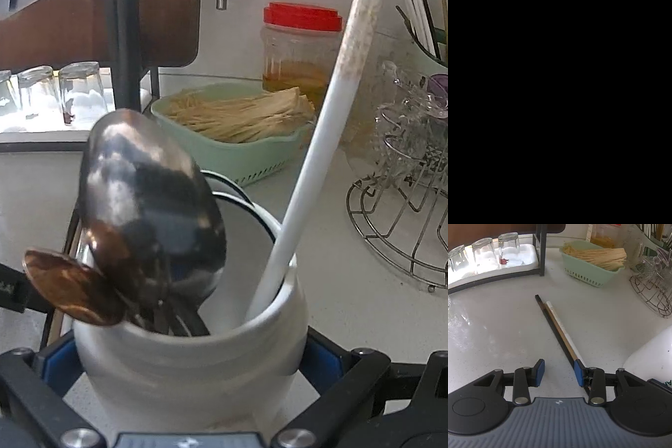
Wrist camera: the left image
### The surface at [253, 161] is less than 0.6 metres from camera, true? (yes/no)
Yes

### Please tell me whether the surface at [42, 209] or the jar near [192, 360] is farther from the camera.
The surface at [42, 209]

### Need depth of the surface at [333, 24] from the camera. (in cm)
35.0 centimetres

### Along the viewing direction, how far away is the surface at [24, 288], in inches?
6.6 inches

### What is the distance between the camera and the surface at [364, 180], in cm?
37.7 centimetres

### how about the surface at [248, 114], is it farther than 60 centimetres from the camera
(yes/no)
No

